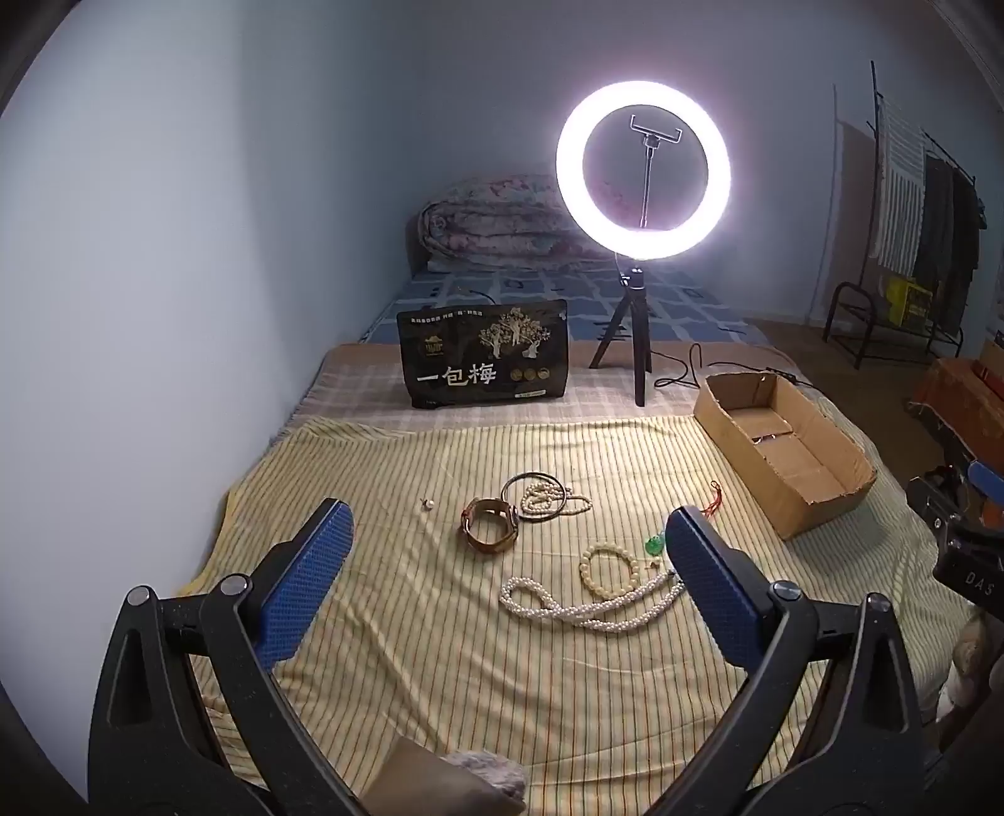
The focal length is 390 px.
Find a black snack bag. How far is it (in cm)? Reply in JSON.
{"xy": [462, 355], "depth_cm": 54.1}
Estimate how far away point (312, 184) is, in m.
0.56
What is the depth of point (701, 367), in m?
0.67
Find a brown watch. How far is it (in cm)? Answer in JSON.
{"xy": [482, 505], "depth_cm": 39.4}
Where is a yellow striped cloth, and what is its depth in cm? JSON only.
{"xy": [413, 647], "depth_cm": 26.9}
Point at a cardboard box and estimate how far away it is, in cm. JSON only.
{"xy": [800, 466], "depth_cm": 41.5}
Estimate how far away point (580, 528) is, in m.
0.38
